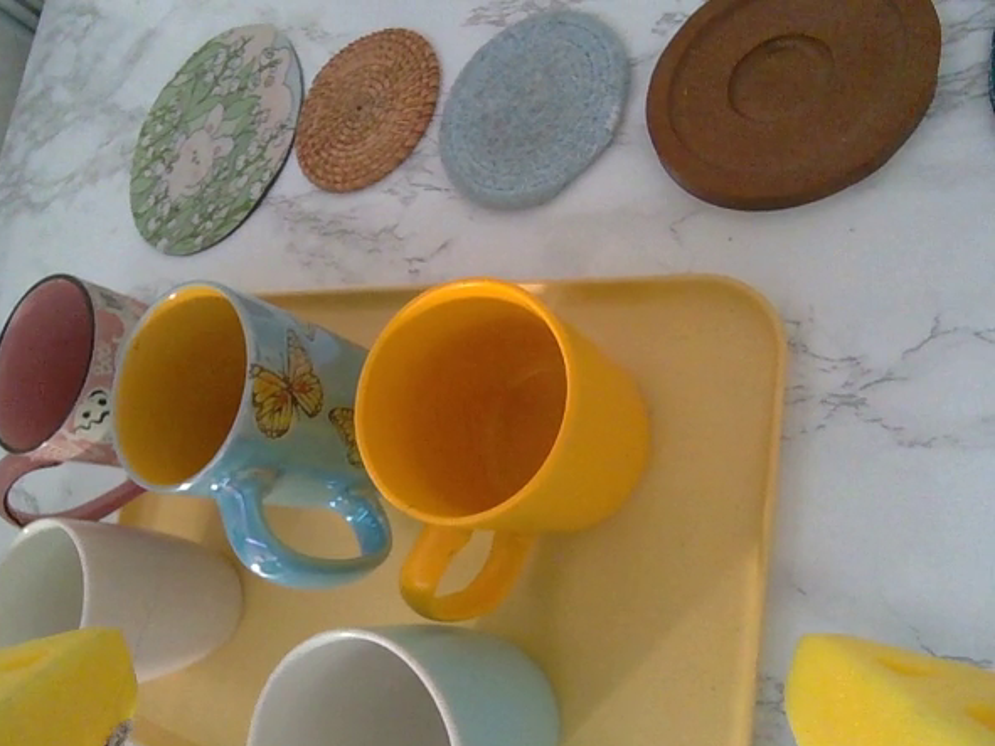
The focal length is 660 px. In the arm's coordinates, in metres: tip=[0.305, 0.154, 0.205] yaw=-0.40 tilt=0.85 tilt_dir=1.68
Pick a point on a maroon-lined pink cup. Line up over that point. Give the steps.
Maroon-lined pink cup: at (44, 371)
Spot straight below the gripper: (704, 626)
Offset right in the image ≈ -0.296 m
Offset up in the image ≈ 0.121 m
Image right, in the arm's axes = (cos(yaw), sin(yaw)) = (cos(-0.40), sin(-0.40)) = (0.921, -0.389)
Image up, in the arm's axes = (-sin(yaw), cos(yaw)) = (0.389, 0.921)
Move = offset right * image right + offset up * image up = -0.296 * (0.921, -0.389) + 0.121 * (0.389, 0.921) = (-0.226, 0.227) m
Target = tip + move = (0.305, 0.154) + (-0.226, 0.227) = (0.079, 0.381) m
Length of the move = sqrt((-0.226)^2 + 0.227^2) = 0.320 m
Lined up before moving (within 0.02 m)? 0.320 >= 0.02, so no
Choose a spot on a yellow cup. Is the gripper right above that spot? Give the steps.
Yellow cup: at (490, 404)
Spot straight below the gripper: (704, 626)
Offset right in the image ≈ -0.081 m
Offset up in the image ≈ 0.094 m
Image right, in the arm's axes = (cos(yaw), sin(yaw)) = (cos(-0.40), sin(-0.40)) = (0.921, -0.389)
Image up, in the arm's axes = (-sin(yaw), cos(yaw)) = (0.389, 0.921)
Move = offset right * image right + offset up * image up = -0.081 * (0.921, -0.389) + 0.094 * (0.389, 0.921) = (-0.038, 0.118) m
Target = tip + move = (0.305, 0.154) + (-0.038, 0.118) = (0.267, 0.272) m
Length of the move = sqrt((-0.038)^2 + 0.118^2) = 0.124 m
Lined up (within 0.02 m)? 0.124 >= 0.02, so no
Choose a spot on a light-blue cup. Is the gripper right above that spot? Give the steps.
Light-blue cup: at (398, 724)
Spot straight below the gripper: (704, 626)
Offset right in the image ≈ -0.115 m
Offset up in the image ≈ -0.040 m
Image right, in the arm's axes = (cos(yaw), sin(yaw)) = (cos(-0.40), sin(-0.40)) = (0.921, -0.389)
Image up, in the arm's axes = (-sin(yaw), cos(yaw)) = (0.389, 0.921)
Move = offset right * image right + offset up * image up = -0.115 * (0.921, -0.389) + (-0.040) * (0.389, 0.921) = (-0.121, 0.008) m
Target = tip + move = (0.305, 0.154) + (-0.121, 0.008) = (0.184, 0.162) m
Length of the move = sqrt((-0.121)^2 + 0.008^2) = 0.121 m
Lined up (within 0.02 m)? 0.121 >= 0.02, so no
